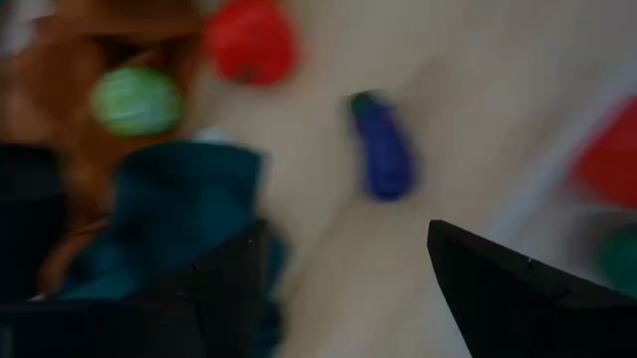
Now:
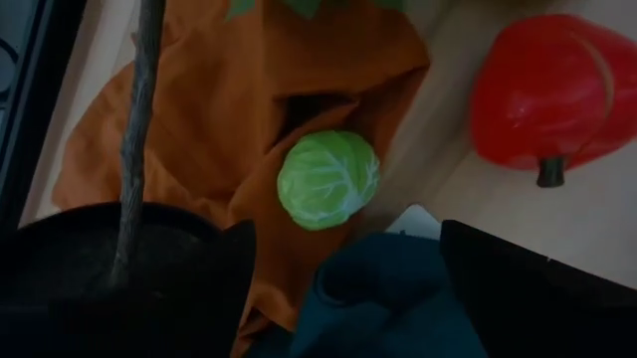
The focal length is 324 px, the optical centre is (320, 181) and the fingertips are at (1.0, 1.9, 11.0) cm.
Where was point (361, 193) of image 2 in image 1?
[150, 105]
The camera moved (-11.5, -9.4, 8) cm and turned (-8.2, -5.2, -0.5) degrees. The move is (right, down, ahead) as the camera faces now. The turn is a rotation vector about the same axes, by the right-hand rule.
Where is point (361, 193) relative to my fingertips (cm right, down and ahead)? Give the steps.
In image 1: (150, 105)
Lens distortion: small
Without the rotation = (150, 105) rotated by (8.2, 5.2, 0.5) degrees = (180, 57)
Disparity in x = 180 - 361 = -181 px
Pixels from centre = 180 - 320 = -140 px
Depth = (focal length * move right - pixels from centre * move ahead) / disparity = (324 * (-11.5) - (-140) * 8) / (-181) = (-3726 - (-1120)) / (-181) = -2606 / (-181) = 14.4 cm
Right of the camera = (x - centre x) * depth / focal length = (361 - 320) * 14.4 / 324 = 1.8 cm
Down from the camera = (y - centre y) * depth / focal length = (193 - 181) * 14.4 / 324 = 0.5 cm
Offset = (right, down, depth) - fingertips = (1.8, 0.5, 14.4) - (1.0, 1.9, 11.0) = (0.8, -1.4, 3.4) cm
Would closing now pinch that exact spot? no
